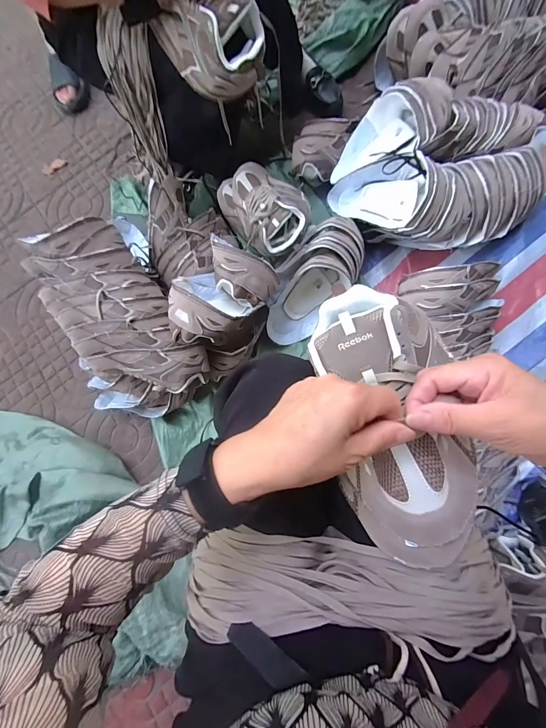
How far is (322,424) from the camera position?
203 mm

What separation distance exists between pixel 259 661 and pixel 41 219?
1285 mm

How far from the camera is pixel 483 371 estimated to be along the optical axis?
0.719 feet

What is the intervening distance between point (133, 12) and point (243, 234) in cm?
43.9

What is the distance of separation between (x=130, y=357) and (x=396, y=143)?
2.621 feet

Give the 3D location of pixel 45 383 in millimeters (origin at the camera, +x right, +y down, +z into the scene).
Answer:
(-685, 57, 925)

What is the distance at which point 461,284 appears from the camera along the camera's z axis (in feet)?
2.175

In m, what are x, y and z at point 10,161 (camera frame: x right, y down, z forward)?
(-0.896, -0.693, 1.050)

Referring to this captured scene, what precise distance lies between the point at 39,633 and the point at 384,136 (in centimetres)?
103.4

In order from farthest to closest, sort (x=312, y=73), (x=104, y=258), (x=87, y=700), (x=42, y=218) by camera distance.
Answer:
(x=42, y=218)
(x=312, y=73)
(x=104, y=258)
(x=87, y=700)

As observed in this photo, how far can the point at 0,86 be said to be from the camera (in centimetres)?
108.2

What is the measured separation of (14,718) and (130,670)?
72.9cm

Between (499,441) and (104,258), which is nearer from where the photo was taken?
(499,441)

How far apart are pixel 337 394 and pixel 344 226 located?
65.5cm

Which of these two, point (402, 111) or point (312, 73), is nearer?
point (402, 111)

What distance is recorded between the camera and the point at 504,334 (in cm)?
78.6

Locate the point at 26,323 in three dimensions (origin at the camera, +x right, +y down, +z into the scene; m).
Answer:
(-0.778, -0.127, 0.969)

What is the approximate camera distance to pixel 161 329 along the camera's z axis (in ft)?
2.064

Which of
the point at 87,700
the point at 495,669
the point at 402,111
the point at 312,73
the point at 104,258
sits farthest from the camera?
the point at 312,73

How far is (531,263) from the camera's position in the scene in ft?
2.635

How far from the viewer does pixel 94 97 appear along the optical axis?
1053mm

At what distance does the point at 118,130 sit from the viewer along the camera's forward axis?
102.6 centimetres

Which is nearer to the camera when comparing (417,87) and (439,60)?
(417,87)
